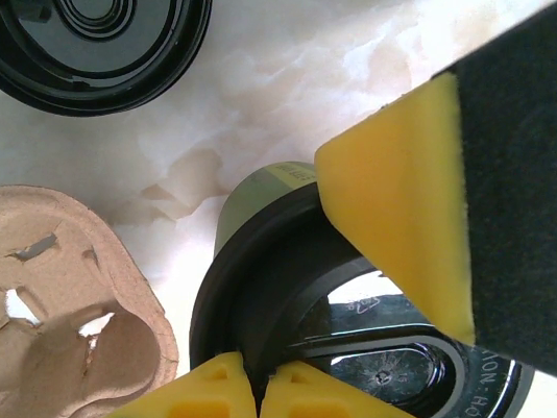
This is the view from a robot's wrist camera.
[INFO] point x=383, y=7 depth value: 18.6 cm
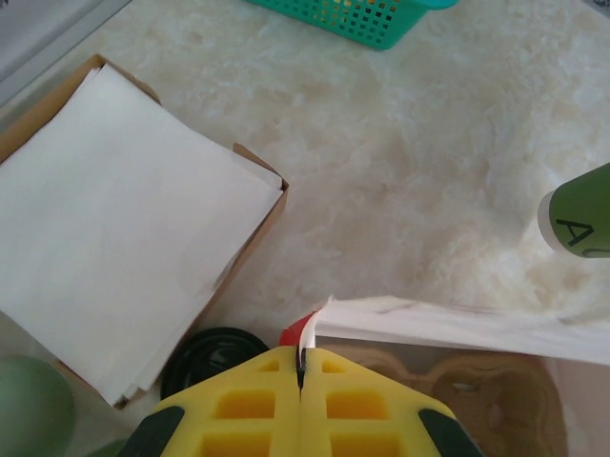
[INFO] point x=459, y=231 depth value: 37.4 cm
